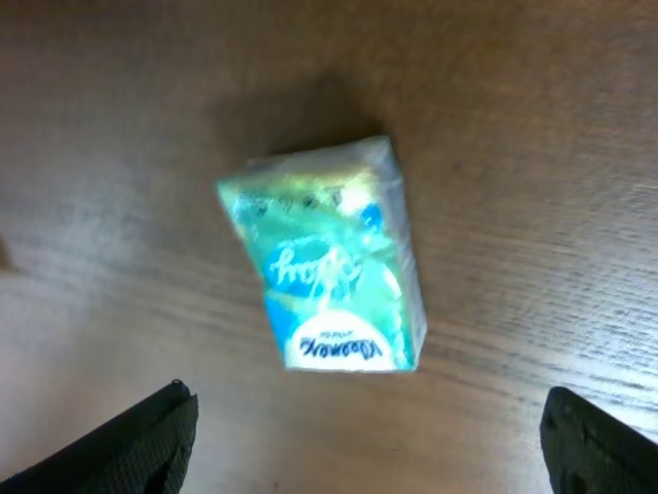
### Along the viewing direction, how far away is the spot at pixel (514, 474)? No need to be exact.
Along the camera's viewing axis, the spot at pixel (514, 474) is 7 in out.

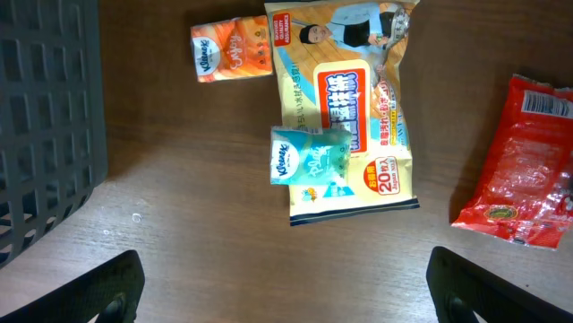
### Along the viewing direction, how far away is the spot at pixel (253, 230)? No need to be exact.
Along the camera's viewing axis, the spot at pixel (253, 230) is 14 in out.

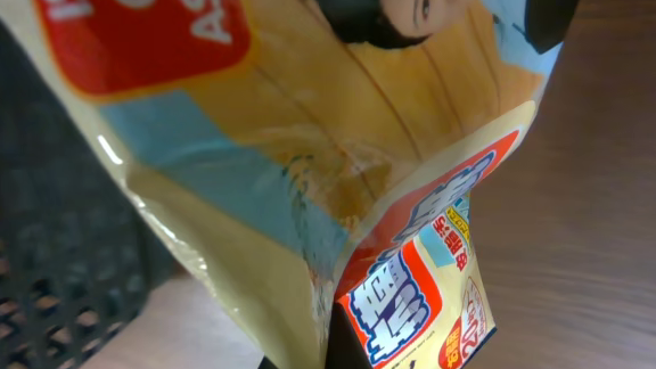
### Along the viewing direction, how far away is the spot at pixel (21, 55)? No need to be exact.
Along the camera's viewing axis, the spot at pixel (21, 55) is 9 in out.

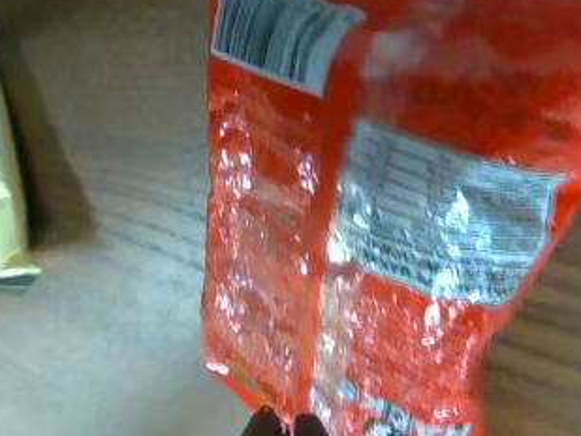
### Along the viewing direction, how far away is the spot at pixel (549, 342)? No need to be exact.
Along the camera's viewing axis, the spot at pixel (549, 342) is 6 in out.

